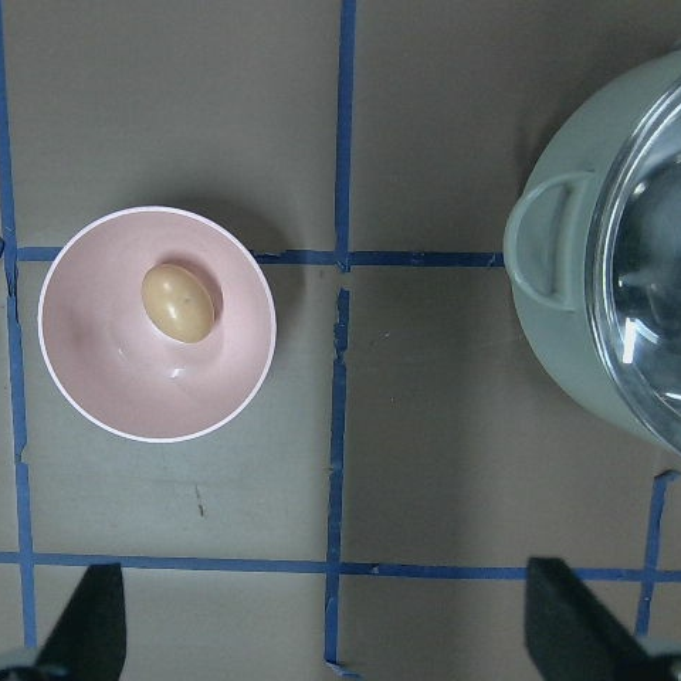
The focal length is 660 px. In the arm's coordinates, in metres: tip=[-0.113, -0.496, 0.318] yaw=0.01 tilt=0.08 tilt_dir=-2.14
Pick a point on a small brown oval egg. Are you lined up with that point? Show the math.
Small brown oval egg: at (175, 297)
Spot straight below the gripper: (304, 346)
Offset right in the image ≈ -0.087 m
Offset up in the image ≈ 0.041 m
Image right, in the arm's axes = (cos(yaw), sin(yaw)) = (cos(0.01), sin(0.01)) = (1.000, 0.010)
Image up, in the arm's axes = (-sin(yaw), cos(yaw)) = (-0.010, 1.000)
Move = offset right × image right + offset up × image up = -0.087 × (1.000, 0.010) + 0.041 × (-0.010, 1.000) = (-0.087, 0.040) m
Goal = tip + move = (-0.113, -0.496) + (-0.087, 0.040) = (-0.200, -0.456) m
Length of the move = √((-0.087)² + 0.040²) = 0.096 m
Lined up (within 0.02 m)? 0.096 ≥ 0.02, so no
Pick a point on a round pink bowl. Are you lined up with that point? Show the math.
Round pink bowl: at (146, 386)
Spot straight below the gripper: (304, 346)
Offset right in the image ≈ -0.113 m
Offset up in the image ≈ -0.025 m
Image right, in the arm's axes = (cos(yaw), sin(yaw)) = (cos(0.01), sin(0.01)) = (1.000, 0.010)
Image up, in the arm's axes = (-sin(yaw), cos(yaw)) = (-0.010, 1.000)
Move = offset right × image right + offset up × image up = -0.113 × (1.000, 0.010) + (-0.025) × (-0.010, 1.000) = (-0.113, -0.026) m
Goal = tip + move = (-0.113, -0.496) + (-0.113, -0.026) = (-0.226, -0.522) m
Length of the move = √((-0.113)² + (-0.026)²) = 0.116 m
Lined up (within 0.02 m)? 0.116 ≥ 0.02, so no
